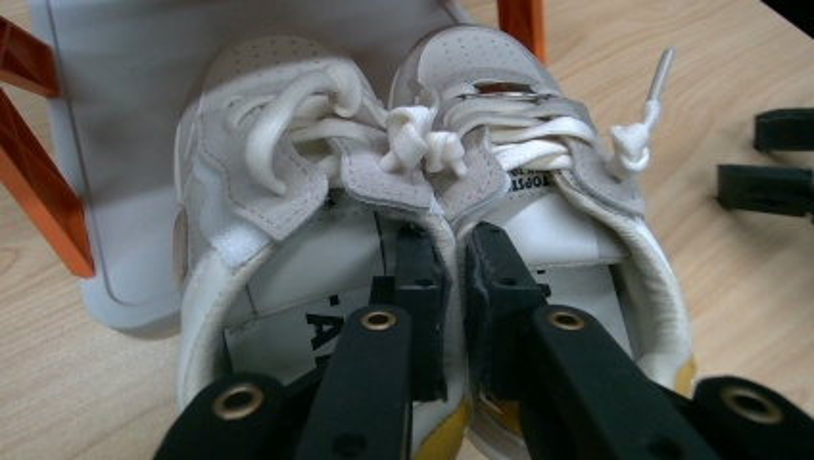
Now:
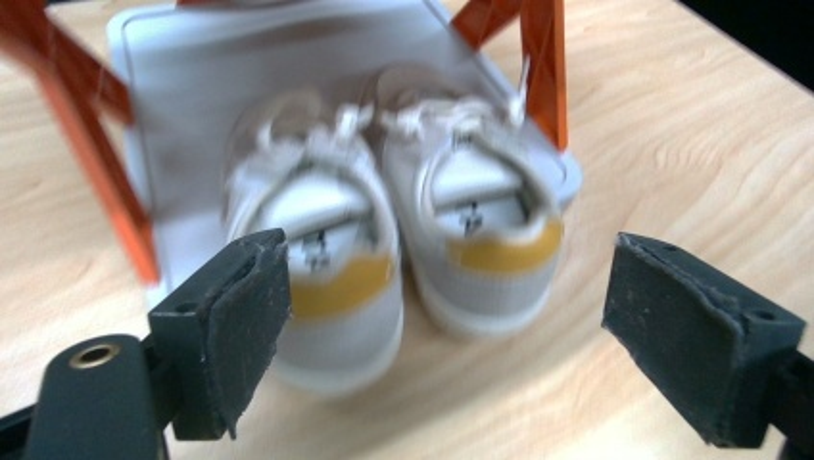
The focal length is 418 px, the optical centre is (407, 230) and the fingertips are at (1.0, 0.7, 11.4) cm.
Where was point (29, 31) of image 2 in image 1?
out of view
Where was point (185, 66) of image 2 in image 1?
[117, 22]
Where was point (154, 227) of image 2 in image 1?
[87, 211]
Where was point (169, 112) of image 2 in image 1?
[102, 77]
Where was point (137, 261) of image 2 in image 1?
[65, 255]
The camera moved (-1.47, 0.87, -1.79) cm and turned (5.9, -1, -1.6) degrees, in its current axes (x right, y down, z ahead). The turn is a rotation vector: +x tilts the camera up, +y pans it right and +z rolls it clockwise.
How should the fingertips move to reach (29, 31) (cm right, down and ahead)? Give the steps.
In image 1: out of view, so can't triangulate
Depth by eye ≈ 15.6 cm
Right of the camera = (x − centre x) × depth / focal length = (29 − 407) × 15.6 / 418 = -14.1 cm
Down from the camera = (y − centre y) × depth / focal length = (31 − 230) × 15.6 / 418 = -7.4 cm
From the fingertips = (right, down, depth) − fingertips = (-14.1, -7.4, 15.6) − (1.0, 0.7, 11.4) = (-15.1, -8.1, 4.2) cm
Is that point where the fingertips would close? no
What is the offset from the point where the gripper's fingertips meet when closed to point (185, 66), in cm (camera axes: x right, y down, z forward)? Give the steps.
In image 1: (117, 22)
Lens distortion: small
Without the rotation = (117, 22) rotated by (-5.9, 1, 1.6) degrees = (145, 68)
Disparity in x = 145 − 185 = -40 px
Pixels from centre = 145 − 407 = -262 px
Depth = (focal length × move right − pixels from centre × move ahead) / disparity = (418 × (-1.47) − (-262) × (-1.79)) / (-40) = (-614.46 − 468.98) / (-40) = -1083.44 / (-40) = 27.1 cm
Right of the camera ≈ -14.6 cm
Down from the camera ≈ -10.7 cm
From the fingertips = (right, down, depth) − fingertips = (-14.6, -10.7, 27.1) − (1.0, 0.7, 11.4) = (-15.6, -11.4, 15.7) cm
Is that point where the fingertips would close? no
